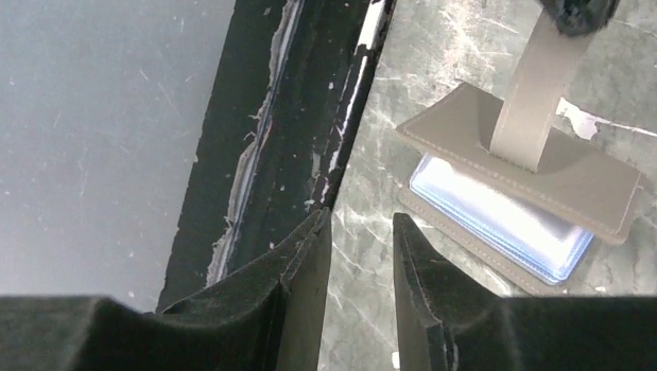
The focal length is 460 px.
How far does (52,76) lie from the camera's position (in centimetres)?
45.6

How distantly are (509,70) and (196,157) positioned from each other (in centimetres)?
23.4

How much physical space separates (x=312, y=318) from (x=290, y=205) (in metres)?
0.213

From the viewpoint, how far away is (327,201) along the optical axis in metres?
0.309

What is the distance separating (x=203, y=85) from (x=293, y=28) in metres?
0.088

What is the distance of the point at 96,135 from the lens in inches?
16.60

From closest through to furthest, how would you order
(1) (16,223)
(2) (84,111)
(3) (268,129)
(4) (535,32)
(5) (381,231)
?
(4) (535,32)
(5) (381,231)
(3) (268,129)
(2) (84,111)
(1) (16,223)

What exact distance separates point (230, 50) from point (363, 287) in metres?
0.196

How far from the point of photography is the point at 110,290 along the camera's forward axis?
412 millimetres

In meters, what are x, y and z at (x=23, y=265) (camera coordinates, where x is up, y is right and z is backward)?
(-0.076, -0.291, -0.476)

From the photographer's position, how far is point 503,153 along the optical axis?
0.189 meters

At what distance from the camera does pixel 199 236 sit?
0.359 m

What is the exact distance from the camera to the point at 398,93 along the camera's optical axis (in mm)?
283

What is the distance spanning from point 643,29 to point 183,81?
12.33 inches

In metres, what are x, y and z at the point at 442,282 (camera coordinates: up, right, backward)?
(-0.018, 0.022, -0.087)

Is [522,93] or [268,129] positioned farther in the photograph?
[268,129]

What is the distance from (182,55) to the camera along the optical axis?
37.0 centimetres

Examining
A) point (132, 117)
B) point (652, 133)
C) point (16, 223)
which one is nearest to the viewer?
point (652, 133)

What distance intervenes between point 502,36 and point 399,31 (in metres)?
0.064

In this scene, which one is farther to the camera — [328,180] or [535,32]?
[328,180]

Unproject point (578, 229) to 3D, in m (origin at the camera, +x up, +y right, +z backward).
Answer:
(-0.023, 0.132, -0.231)

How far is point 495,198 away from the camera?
25.3cm

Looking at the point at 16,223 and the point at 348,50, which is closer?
the point at 348,50
